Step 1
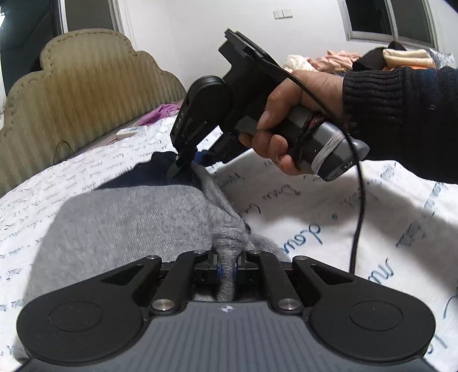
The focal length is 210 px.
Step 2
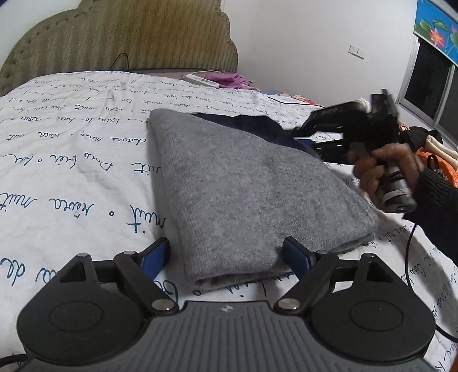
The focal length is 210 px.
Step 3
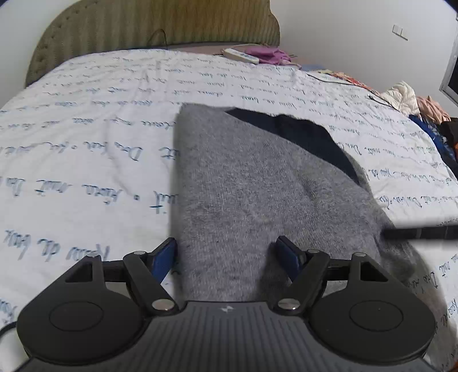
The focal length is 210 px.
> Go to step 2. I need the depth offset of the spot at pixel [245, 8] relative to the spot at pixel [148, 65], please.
51.0 cm
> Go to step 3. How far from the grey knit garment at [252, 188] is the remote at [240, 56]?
88.9 cm
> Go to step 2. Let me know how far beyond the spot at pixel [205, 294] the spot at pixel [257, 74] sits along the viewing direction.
182.9 cm
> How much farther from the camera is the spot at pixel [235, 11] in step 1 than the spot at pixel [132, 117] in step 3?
120.3 cm
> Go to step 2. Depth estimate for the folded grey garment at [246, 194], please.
15.8 cm
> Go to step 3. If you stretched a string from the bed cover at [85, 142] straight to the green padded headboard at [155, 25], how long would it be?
95.8 cm
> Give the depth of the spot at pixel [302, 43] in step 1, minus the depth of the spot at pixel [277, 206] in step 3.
133.0 cm
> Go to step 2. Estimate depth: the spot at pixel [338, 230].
15.6 cm
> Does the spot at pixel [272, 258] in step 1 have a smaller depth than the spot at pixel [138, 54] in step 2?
yes
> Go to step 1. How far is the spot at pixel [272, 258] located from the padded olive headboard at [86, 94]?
138.1 cm
